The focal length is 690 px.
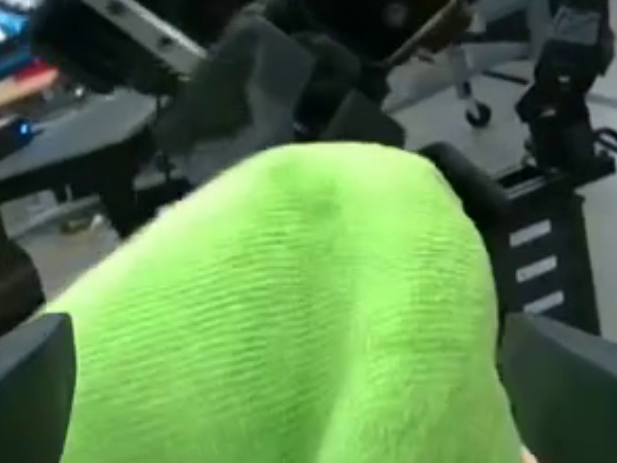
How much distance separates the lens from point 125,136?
3.494ft

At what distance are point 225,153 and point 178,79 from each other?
3.5 centimetres

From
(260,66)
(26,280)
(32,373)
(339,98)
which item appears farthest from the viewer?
(26,280)

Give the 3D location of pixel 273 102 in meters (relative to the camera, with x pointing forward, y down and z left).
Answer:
(0.220, -0.041, 0.012)

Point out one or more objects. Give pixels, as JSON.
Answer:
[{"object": "green towel", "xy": [286, 396]}]

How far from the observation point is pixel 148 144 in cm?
107.7

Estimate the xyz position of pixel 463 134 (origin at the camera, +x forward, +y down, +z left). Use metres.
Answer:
(3.429, -0.473, -0.743)

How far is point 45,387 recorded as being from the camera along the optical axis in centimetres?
8.7

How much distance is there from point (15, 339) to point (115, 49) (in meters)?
0.16

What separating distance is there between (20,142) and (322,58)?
1.14m

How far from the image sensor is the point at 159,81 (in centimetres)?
23.6

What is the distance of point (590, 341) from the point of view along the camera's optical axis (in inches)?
3.72

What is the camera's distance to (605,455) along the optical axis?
89mm

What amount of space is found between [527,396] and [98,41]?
18.2 cm

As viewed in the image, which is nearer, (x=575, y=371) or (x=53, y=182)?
(x=575, y=371)

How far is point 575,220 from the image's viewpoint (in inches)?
29.56

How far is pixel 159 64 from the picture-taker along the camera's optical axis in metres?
0.23

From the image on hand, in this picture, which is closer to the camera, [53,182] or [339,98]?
[339,98]
